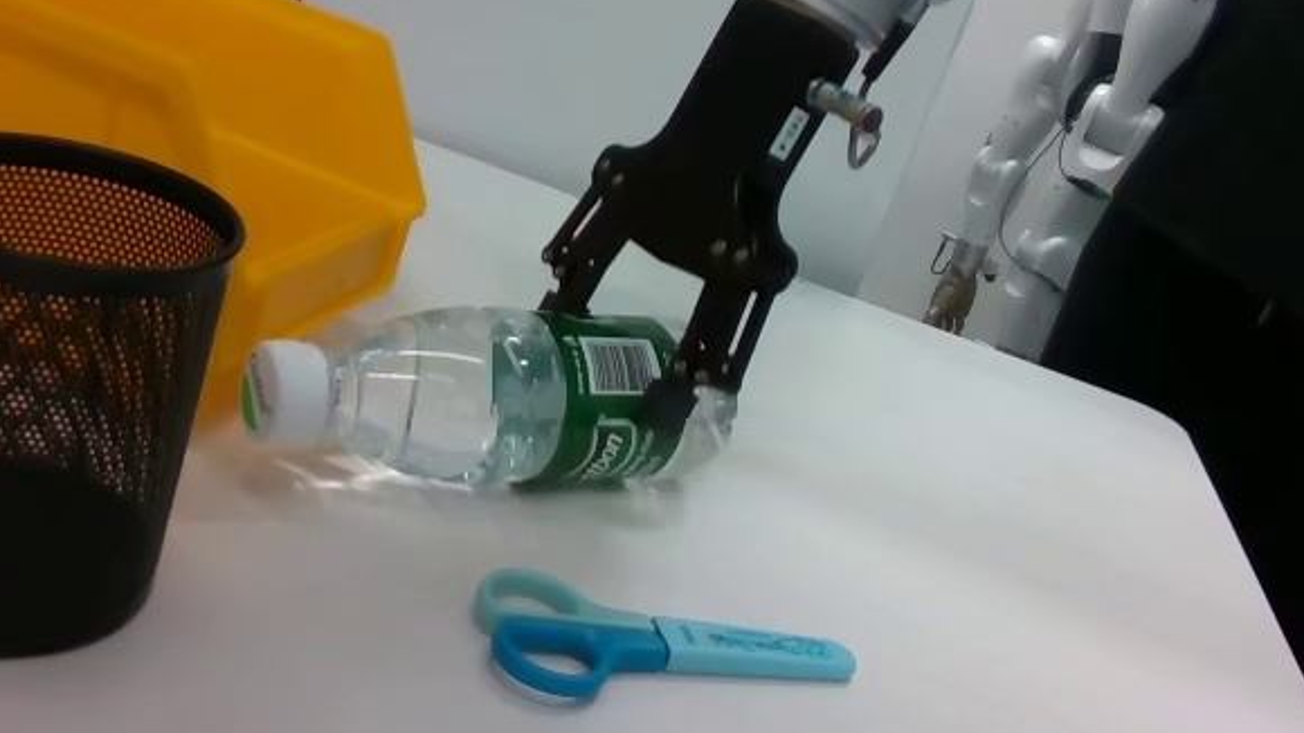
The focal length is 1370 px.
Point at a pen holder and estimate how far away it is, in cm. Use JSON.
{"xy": [32, 376], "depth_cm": 30.6}
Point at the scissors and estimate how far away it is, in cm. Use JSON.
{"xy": [650, 646], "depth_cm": 39.9}
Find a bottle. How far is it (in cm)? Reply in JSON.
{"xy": [439, 399], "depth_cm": 43.5}
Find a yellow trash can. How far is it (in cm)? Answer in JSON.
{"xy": [147, 61], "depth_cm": 41.3}
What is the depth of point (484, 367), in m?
0.444
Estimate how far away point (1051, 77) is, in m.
2.306
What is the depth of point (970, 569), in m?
0.532
